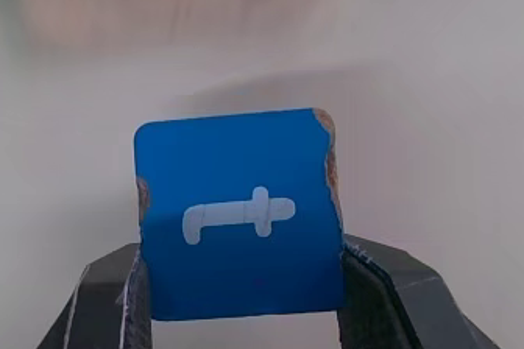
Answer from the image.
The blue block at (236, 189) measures 0.029 m across.
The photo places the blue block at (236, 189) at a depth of 0.092 m.
